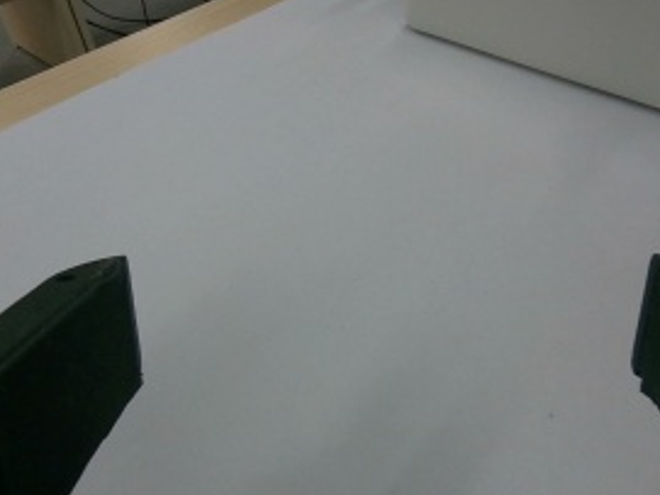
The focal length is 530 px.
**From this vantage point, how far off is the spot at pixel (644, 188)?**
About 28.3 cm

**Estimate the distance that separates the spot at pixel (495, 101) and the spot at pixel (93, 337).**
About 32.5 cm

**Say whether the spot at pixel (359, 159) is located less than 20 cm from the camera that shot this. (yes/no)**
No

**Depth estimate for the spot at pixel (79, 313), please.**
About 7.9 cm

